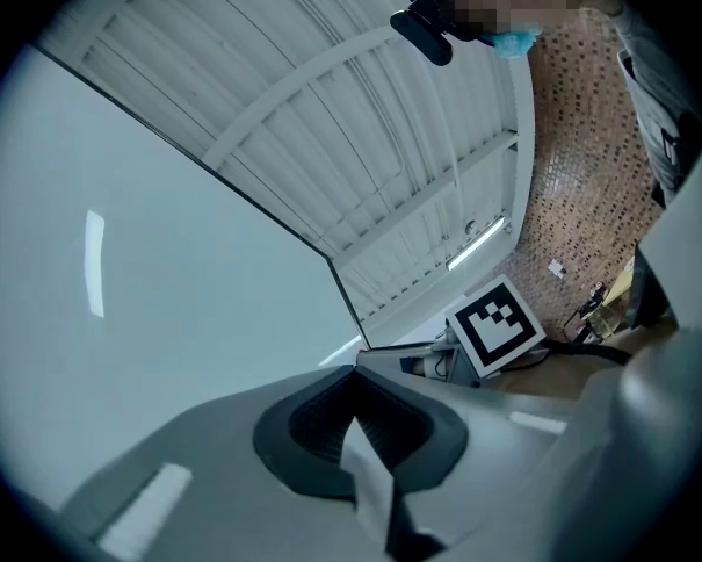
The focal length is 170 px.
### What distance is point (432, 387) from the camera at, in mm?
About 73 mm from the camera.

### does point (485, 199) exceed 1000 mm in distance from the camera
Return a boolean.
True

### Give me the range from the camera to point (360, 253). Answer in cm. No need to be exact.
Roughly 184 cm.

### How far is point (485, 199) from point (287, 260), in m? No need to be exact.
The distance is about 3.08 m.

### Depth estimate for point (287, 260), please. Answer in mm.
That's 269 mm.

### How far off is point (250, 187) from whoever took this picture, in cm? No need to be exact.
Estimated at 117 cm.

